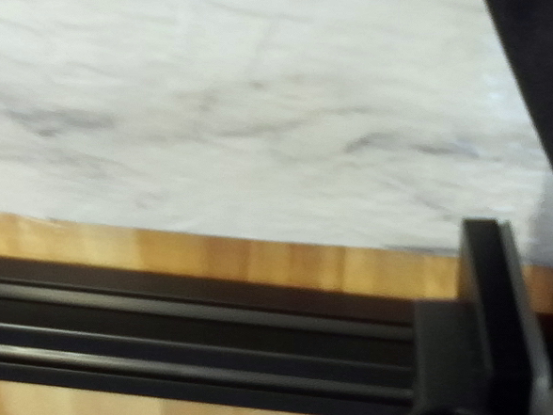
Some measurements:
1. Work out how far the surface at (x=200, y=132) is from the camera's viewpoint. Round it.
~19 centimetres
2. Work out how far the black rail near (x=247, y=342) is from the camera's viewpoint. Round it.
~22 centimetres
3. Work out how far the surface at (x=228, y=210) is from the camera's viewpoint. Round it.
~20 centimetres
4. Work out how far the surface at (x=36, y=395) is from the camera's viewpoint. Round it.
~26 centimetres
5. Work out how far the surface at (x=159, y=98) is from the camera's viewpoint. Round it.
~18 centimetres
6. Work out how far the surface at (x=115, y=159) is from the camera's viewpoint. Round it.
~19 centimetres
